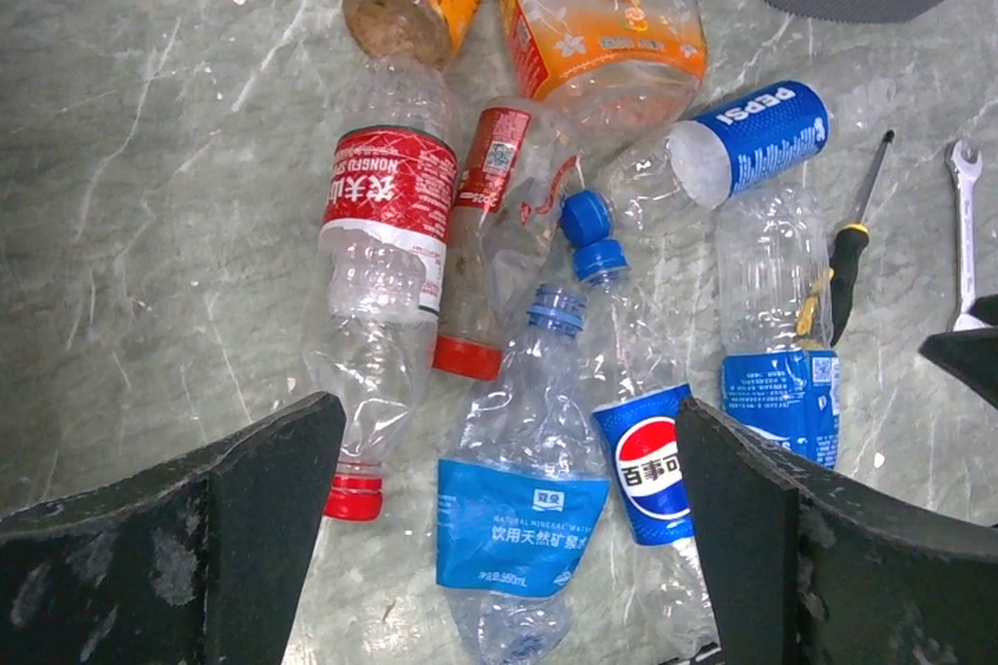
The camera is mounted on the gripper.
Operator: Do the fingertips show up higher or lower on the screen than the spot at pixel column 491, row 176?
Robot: Lower
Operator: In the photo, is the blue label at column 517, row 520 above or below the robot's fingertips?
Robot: Below
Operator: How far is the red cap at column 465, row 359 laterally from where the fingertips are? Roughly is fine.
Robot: Left by 3 cm
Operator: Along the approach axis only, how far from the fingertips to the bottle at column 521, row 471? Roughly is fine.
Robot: 6 cm
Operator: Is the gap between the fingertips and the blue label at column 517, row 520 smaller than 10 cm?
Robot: No
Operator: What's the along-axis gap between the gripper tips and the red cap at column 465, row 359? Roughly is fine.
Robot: 10 cm
